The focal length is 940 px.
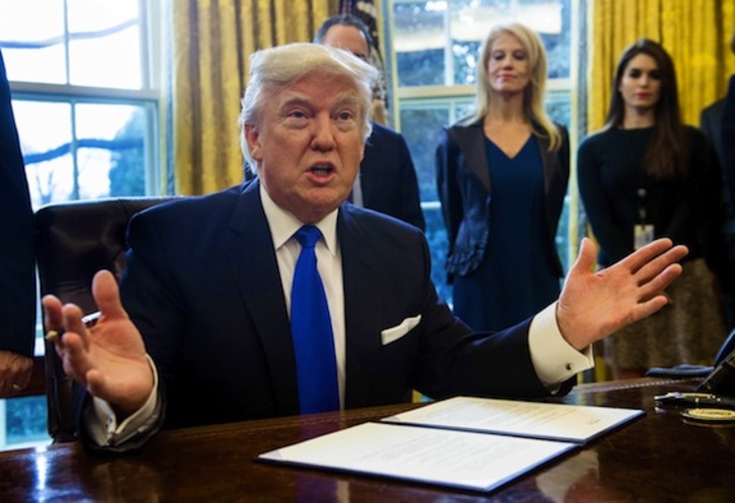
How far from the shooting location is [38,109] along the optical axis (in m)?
3.68

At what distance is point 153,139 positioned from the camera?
156 inches

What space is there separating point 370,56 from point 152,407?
2.29 m

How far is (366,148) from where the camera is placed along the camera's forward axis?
329cm

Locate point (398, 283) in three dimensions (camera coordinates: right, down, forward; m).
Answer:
(0.06, 0.06, 1.82)

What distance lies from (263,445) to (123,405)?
208 millimetres

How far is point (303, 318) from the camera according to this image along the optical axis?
1.64m

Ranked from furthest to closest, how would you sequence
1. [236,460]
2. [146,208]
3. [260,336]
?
[146,208]
[260,336]
[236,460]

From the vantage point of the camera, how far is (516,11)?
186 inches

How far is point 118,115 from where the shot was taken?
3889 millimetres

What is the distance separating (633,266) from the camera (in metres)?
1.59

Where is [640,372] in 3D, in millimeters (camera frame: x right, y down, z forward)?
(1098, 489, 3789)

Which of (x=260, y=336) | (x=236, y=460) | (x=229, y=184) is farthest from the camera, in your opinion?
(x=229, y=184)

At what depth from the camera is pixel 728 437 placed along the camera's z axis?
1.20m

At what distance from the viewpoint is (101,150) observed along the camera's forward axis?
3.85 metres

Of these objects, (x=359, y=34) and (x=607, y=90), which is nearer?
(x=359, y=34)

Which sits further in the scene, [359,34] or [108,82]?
[108,82]

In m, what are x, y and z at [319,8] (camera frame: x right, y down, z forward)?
(-0.20, -1.02, 3.95)

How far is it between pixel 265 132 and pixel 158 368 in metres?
0.53

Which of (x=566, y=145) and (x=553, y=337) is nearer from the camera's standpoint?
(x=553, y=337)

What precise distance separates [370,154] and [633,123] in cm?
121

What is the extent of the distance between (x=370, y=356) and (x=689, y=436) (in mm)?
633

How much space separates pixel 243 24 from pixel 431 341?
239cm
